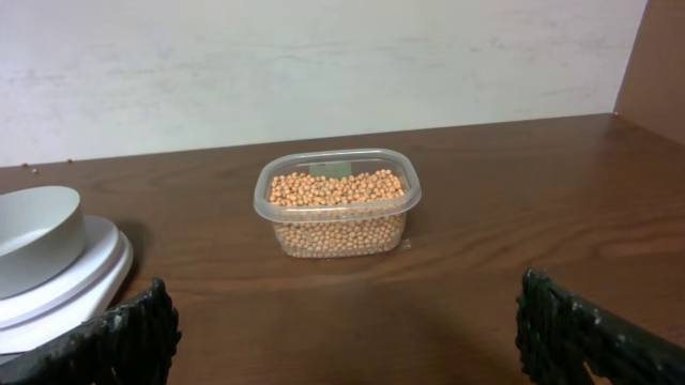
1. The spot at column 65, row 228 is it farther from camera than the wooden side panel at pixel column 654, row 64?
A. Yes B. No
B
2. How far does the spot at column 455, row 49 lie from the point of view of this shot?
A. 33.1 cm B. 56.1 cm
B
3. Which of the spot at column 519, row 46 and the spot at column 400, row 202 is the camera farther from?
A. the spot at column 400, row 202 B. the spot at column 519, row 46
B
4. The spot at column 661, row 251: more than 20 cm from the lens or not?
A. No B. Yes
B
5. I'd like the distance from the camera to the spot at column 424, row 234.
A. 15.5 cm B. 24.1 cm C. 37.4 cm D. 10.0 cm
C
